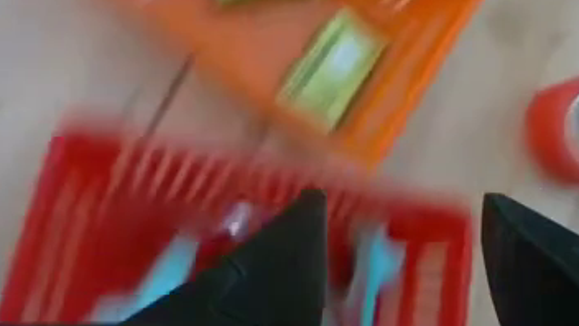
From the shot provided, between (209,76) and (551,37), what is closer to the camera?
(209,76)

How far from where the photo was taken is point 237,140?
0.879 feet

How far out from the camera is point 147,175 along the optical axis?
216 mm

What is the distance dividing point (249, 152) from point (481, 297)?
15.7cm

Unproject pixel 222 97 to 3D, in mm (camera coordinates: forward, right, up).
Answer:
(268, -32, 32)

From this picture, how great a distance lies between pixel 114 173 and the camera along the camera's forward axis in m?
0.214

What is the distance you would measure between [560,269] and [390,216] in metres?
0.171

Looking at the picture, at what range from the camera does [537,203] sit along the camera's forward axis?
1.050 ft

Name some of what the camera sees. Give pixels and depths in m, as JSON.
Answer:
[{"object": "red basket", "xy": [89, 231], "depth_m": 0.216}]

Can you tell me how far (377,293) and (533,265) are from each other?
17.8cm

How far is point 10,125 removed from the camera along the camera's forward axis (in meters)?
0.241

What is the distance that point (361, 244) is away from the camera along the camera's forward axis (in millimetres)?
247

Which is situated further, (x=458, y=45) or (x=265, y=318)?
(x=458, y=45)

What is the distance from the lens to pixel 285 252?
3.13 inches

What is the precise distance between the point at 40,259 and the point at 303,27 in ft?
0.530

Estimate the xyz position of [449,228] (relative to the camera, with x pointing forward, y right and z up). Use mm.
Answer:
(234, 72, -29)

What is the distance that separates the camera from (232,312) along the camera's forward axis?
0.208ft
